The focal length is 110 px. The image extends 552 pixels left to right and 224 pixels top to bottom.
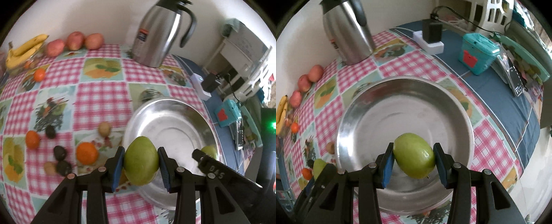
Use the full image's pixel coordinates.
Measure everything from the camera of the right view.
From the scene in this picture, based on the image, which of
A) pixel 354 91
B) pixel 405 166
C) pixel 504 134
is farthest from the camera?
pixel 354 91

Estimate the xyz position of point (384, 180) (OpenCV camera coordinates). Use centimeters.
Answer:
(-2.2, 4.6, 6.7)

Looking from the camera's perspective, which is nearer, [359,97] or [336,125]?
[359,97]

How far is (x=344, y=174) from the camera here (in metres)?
0.061

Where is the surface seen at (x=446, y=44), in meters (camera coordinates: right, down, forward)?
(0.106, -0.239, 0.266)

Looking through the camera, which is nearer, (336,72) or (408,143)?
(408,143)

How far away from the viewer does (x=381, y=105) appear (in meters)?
0.202

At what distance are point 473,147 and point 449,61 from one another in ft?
0.710

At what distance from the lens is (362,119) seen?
19.4cm

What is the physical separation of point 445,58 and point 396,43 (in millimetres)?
170

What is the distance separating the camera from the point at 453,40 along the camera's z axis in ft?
0.898

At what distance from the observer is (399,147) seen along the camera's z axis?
3.80 inches

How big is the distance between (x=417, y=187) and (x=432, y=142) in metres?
0.082

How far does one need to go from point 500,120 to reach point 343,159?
0.324 meters

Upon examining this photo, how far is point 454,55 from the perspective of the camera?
0.243 metres

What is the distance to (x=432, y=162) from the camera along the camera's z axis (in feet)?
0.312

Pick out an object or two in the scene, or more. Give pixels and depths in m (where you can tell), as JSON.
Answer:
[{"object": "blue table cover", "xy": [500, 90], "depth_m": 0.199}, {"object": "green mango", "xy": [414, 155], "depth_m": 0.090}, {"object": "black adapter", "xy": [432, 31], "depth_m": 0.186}, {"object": "round steel bowl", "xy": [373, 103], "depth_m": 0.199}, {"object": "steel thermos jug", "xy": [345, 32]}, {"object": "teal box", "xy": [477, 53], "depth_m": 0.163}]

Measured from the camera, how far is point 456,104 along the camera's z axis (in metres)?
0.158
